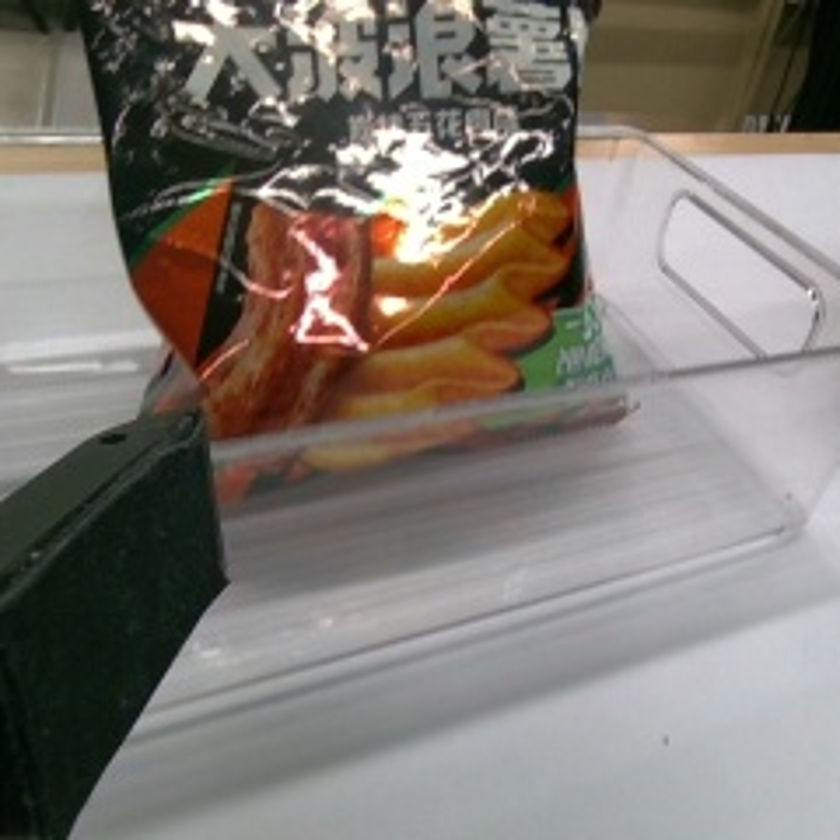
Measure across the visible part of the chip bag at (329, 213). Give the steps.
Actual size ≈ 10.7 cm
Opposite edges: (117, 222), (579, 204)
Size in pixels = sqrt((579 - 117)^2 + (222 - 204)^2) = 462 px
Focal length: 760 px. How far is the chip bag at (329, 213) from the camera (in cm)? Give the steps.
Depth = focal length * actual size / size in pixels = 760 * 10.7 / 462 = 17.6 cm
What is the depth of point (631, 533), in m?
0.241
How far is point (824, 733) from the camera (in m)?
0.200
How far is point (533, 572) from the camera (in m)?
0.226
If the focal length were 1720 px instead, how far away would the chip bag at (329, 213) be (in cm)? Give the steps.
Depth = focal length * actual size / size in pixels = 1720 * 10.7 / 462 = 39.8 cm
